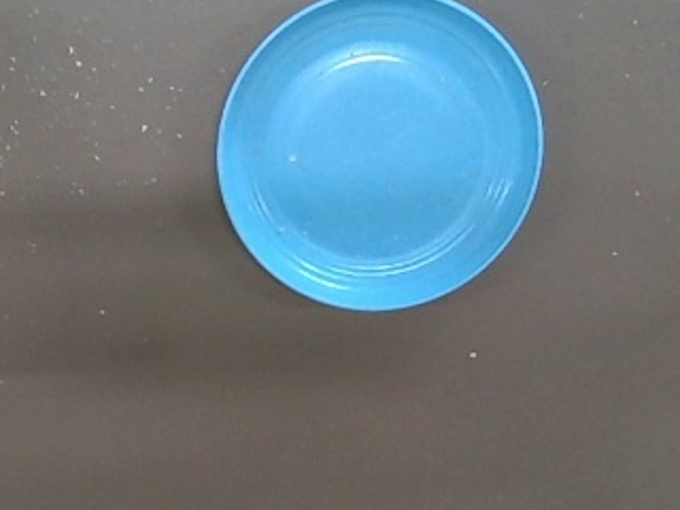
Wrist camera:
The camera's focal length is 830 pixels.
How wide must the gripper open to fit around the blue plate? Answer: It measures about 19.6 centimetres.
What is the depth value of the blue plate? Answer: Somewhere near 51.5 centimetres.
